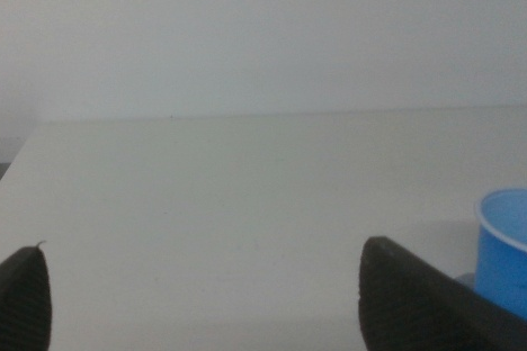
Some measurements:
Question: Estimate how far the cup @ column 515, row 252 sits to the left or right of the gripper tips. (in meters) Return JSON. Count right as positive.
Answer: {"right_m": 0.17}

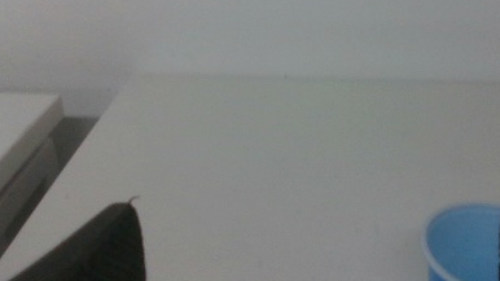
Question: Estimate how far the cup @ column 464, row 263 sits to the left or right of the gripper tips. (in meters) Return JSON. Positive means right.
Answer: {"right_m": 0.08}

